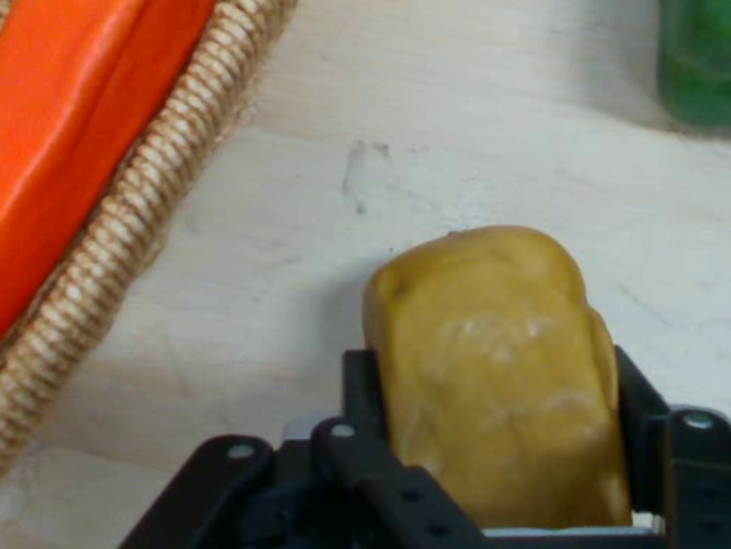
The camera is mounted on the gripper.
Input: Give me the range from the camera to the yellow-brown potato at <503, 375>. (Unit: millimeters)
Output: I'd estimate 168 mm.
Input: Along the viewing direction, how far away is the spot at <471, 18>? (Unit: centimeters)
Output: 25.0 cm or so.
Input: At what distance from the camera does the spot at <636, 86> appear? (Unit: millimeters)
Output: It's roughly 244 mm from the lens.
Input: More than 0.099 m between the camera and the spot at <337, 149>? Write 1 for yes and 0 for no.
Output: 1
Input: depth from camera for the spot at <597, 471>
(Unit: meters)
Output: Depth: 0.160 m.
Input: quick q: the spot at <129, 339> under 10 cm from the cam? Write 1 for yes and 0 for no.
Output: 0
